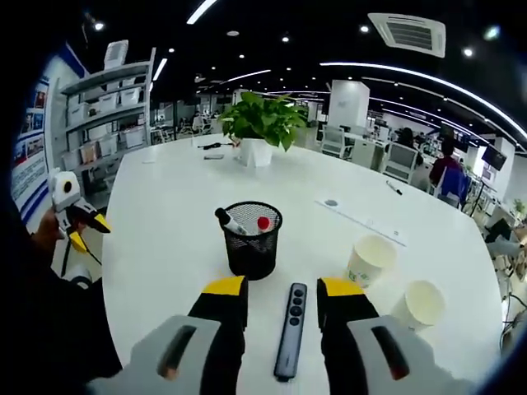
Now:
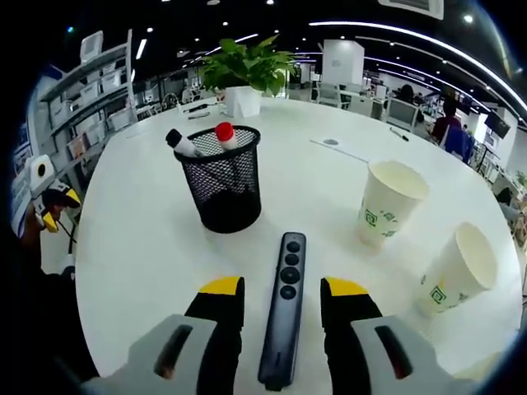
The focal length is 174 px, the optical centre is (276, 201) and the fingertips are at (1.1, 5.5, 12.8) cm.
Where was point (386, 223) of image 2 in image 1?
[362, 280]
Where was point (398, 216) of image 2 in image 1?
[370, 276]
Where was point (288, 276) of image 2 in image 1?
[295, 312]
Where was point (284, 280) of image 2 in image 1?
[292, 314]
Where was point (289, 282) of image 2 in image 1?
[295, 315]
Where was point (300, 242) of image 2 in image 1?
[303, 290]
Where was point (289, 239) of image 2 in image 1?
[295, 287]
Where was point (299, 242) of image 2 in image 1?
[302, 290]
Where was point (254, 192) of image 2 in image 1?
[272, 254]
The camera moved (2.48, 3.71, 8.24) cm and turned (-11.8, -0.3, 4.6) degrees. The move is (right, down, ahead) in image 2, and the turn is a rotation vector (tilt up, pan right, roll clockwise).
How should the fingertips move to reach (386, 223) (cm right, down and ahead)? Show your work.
Same point in image 1: (362, 280)
Lens distortion: too large to triangulate
Depth by eye ≈ 14.6 cm
Right of the camera ≈ 10.8 cm
Down from the camera ≈ 2.2 cm
From the fingertips = (right, down, depth) − fingertips = (10.8, 2.2, 14.6) − (1.1, 5.5, 12.8) = (9.7, -3.3, 1.8) cm
Would the fingertips close on that exact spot? no
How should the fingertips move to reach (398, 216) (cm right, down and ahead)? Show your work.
Same point in image 1: (370, 276)
Lens distortion: too large to triangulate
Depth by eye ≈ 13.4 cm
Right of the camera ≈ 11.4 cm
Down from the camera ≈ 1.4 cm
From the fingertips = (right, down, depth) − fingertips = (11.4, 1.4, 13.4) − (1.1, 5.5, 12.8) = (10.3, -4.1, 0.6) cm
Would the fingertips close on that exact spot? no
